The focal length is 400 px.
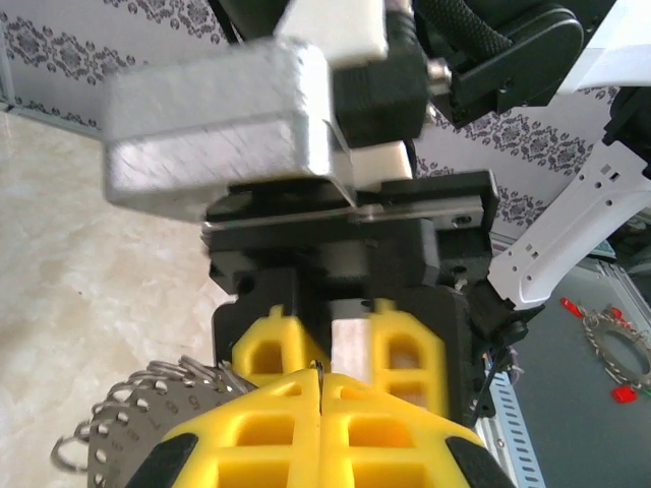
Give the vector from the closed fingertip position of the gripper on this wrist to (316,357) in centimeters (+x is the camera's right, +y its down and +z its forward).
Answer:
(-0.1, 0.5, 4.9)

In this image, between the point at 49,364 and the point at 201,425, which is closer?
the point at 201,425

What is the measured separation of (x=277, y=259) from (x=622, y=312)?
3.027 feet

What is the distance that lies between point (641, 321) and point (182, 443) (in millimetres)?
1009

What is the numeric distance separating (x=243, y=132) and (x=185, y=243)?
50.3 cm

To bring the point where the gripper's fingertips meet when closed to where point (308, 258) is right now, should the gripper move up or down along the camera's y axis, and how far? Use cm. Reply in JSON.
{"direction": "up", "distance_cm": 3.1}

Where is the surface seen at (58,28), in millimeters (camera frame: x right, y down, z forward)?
(-391, -328, 595)

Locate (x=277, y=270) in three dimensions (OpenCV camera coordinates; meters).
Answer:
(-0.013, 0.007, 0.127)

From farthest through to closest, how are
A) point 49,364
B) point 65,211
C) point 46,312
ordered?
1. point 65,211
2. point 46,312
3. point 49,364

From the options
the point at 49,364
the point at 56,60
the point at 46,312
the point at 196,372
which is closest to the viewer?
the point at 196,372

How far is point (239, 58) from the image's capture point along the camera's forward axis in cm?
6.7

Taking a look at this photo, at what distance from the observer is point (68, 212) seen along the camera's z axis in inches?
20.00

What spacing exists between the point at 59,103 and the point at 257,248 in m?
0.736

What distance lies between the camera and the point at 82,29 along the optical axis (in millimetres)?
595

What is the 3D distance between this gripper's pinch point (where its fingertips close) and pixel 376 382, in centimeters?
2.1

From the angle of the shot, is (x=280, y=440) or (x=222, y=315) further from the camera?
(x=222, y=315)

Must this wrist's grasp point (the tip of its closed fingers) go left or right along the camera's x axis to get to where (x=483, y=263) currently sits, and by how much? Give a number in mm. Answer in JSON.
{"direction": "right", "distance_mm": 57}

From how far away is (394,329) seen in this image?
11.1cm

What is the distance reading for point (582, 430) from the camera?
0.553m

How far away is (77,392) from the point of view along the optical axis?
37.3 centimetres

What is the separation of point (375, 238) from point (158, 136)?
0.068 meters

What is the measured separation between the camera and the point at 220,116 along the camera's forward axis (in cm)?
6.7

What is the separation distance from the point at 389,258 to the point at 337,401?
0.167 feet

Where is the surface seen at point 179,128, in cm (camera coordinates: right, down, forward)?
(-2.4, -2.1, 7.0)

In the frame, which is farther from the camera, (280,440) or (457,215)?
(457,215)

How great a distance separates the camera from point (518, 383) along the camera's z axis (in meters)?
0.572

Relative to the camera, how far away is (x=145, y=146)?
0.074m
